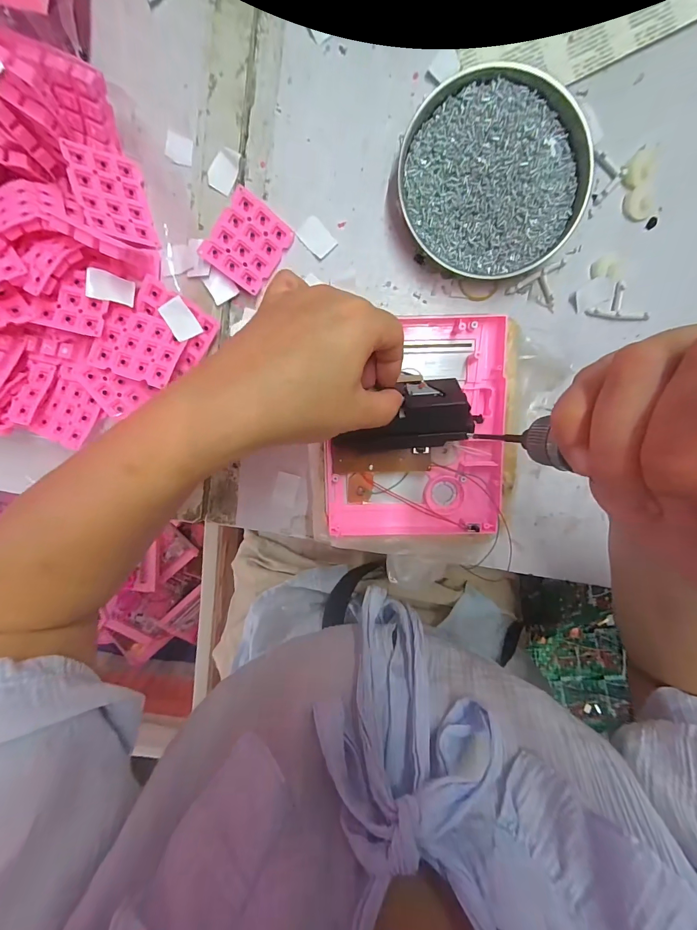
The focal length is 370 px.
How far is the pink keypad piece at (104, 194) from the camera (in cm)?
27.0
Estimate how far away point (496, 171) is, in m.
0.26
